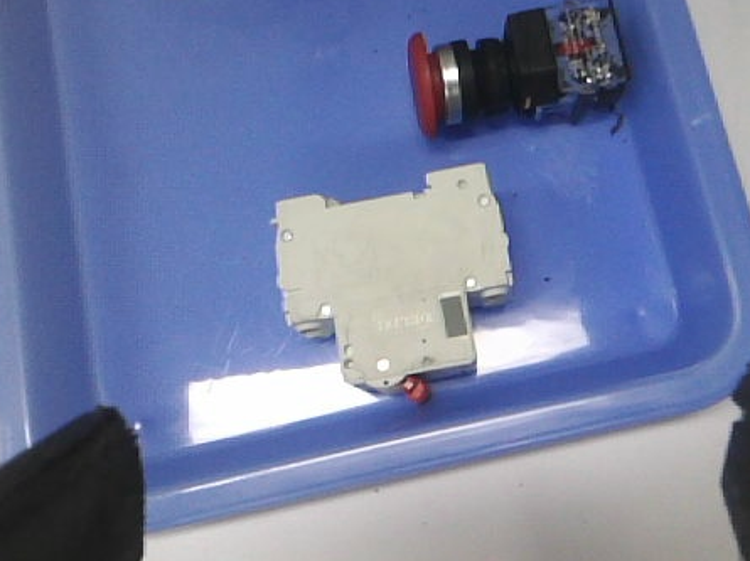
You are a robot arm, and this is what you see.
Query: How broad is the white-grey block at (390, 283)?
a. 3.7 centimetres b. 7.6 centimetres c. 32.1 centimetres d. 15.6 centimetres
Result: b
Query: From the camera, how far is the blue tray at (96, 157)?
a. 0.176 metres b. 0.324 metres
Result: b
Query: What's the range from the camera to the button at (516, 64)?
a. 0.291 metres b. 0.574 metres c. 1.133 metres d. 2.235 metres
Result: a
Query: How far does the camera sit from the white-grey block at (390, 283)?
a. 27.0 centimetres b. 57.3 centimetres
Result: a
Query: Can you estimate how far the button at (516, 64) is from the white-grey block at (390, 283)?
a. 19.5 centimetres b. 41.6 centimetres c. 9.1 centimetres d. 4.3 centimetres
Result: c
